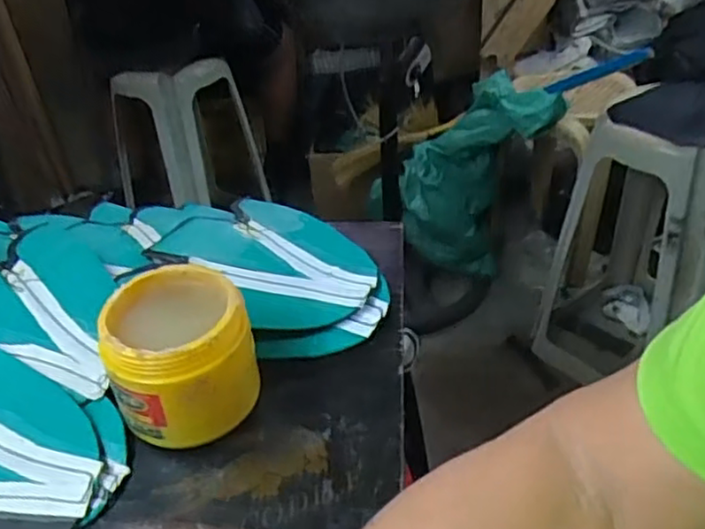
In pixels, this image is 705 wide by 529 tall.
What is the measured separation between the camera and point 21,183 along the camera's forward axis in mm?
2183

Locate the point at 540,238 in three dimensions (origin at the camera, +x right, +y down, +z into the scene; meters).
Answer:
(0.471, -0.066, 1.727)

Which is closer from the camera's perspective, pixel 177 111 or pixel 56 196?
pixel 177 111

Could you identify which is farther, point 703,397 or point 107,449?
point 107,449

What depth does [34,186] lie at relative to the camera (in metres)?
2.202

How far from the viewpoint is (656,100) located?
114.1 centimetres

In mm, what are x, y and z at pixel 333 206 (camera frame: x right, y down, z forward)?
(-50, -155, 1814)

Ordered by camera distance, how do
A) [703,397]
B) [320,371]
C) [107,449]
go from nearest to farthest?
[703,397]
[107,449]
[320,371]

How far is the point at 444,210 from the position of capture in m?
1.564

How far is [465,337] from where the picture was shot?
5.162 feet

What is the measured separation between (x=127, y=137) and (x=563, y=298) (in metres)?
1.182

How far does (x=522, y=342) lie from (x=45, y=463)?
1.273 metres

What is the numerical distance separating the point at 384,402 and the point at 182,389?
136mm

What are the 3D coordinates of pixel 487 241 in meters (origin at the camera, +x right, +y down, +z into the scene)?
(0.320, -0.056, 1.622)

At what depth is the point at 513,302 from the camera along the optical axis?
5.348 ft

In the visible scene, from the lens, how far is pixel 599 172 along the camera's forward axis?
1209mm

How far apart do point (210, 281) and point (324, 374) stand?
0.108 metres

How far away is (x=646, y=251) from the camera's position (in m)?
1.661

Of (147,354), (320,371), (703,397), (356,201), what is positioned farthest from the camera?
(356,201)

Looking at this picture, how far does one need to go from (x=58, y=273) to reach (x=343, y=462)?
0.933 feet

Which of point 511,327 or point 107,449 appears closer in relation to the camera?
point 107,449

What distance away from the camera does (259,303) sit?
52.0 cm

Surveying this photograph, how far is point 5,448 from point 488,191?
128.7cm
